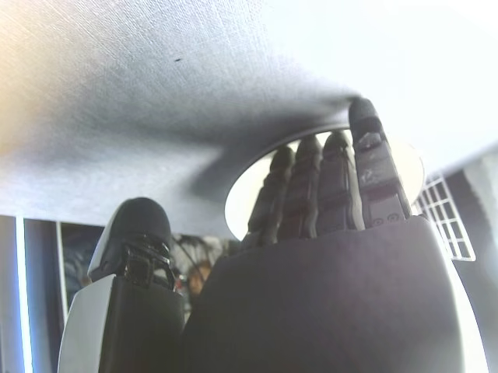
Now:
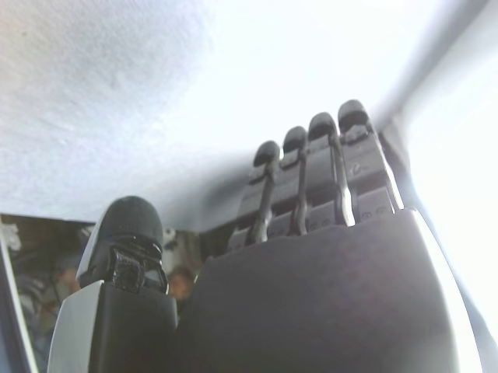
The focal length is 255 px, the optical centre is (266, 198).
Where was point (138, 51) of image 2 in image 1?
[290, 88]
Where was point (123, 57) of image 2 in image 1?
[271, 93]
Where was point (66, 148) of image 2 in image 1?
[166, 174]
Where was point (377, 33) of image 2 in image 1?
out of view
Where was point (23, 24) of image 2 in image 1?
[179, 48]
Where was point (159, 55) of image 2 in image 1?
[309, 93]
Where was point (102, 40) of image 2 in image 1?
[258, 74]
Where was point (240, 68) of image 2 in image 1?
[385, 111]
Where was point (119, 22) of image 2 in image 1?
[288, 55]
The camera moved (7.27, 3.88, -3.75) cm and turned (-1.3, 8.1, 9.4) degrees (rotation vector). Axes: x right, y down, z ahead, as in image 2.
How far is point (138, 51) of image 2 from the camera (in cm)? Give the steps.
Same point in image 1: (290, 88)
Lens distortion: small
Without the rotation = (290, 88) rotated by (1.3, -8.1, -9.4) degrees = (235, 81)
Disparity in x = 235 - 138 = 97 px
Pixels from centre = 235 - 266 = -31 px
Depth = (focal length * move right - pixels from centre * move ahead) / disparity = (255 * 7.27 - (-31) * (-3.75)) / 97 = (1853.85 - 116.25) / 97 = 1737.6 / 97 = 17.9 cm
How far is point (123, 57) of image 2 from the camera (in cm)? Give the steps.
Same point in image 1: (271, 93)
Lens distortion: small
Without the rotation = (271, 93) rotated by (1.3, -8.1, -9.4) degrees = (217, 88)
Disparity in x = 217 - 123 = 94 px
Pixels from centre = 217 - 266 = -49 px
Depth = (focal length * move right - pixels from centre * move ahead) / disparity = (255 * 7.27 - (-49) * (-3.75)) / 94 = (1853.85 - 183.75) / 94 = 1670.1 / 94 = 17.8 cm
